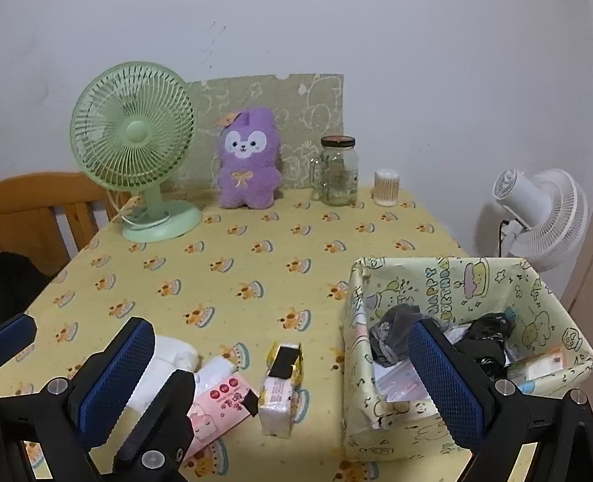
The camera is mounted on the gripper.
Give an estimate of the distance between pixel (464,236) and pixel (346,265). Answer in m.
about 0.594 metres
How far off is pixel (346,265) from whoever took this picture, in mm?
about 454 millimetres
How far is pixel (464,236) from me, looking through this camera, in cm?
about 84.6 centimetres
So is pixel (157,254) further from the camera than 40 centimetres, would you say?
yes
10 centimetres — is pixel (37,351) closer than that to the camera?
no
